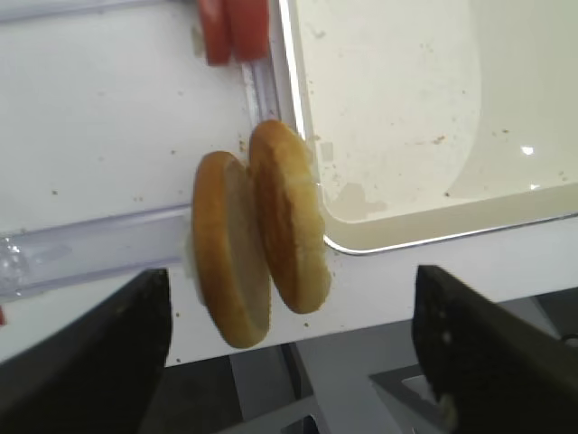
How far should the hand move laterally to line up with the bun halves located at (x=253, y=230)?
17mm left
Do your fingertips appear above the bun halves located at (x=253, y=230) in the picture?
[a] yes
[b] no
b
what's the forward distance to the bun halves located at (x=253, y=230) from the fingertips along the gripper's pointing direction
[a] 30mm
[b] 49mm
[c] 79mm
c
